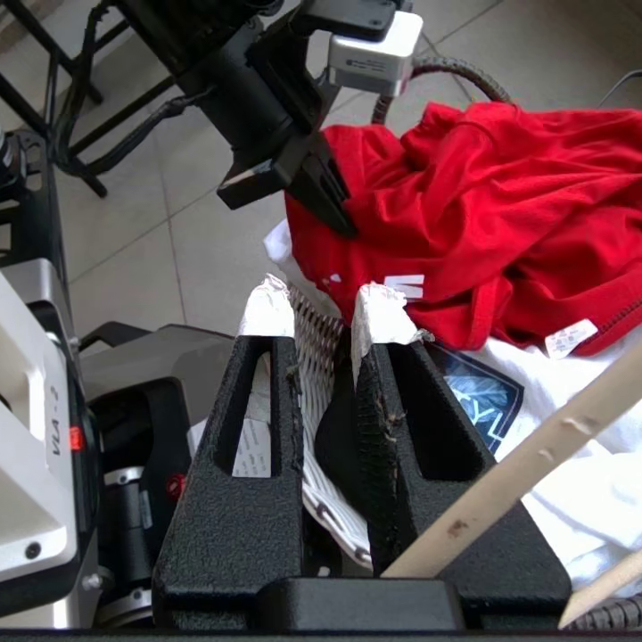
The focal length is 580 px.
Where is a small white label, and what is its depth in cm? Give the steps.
Position in the image: (563, 337)
Edge pixels: (545, 352), (595, 328)
Apparent span = √((595 − 545)² + (352 − 328)²) = 55 px
Physical span ≈ 3.2 cm
Distance from the camera = focal length × physical span / apparent span = 580 × 3.2 / 55 = 33.7 cm
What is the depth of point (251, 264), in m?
1.064
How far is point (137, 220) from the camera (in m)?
1.317
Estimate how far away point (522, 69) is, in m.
0.909
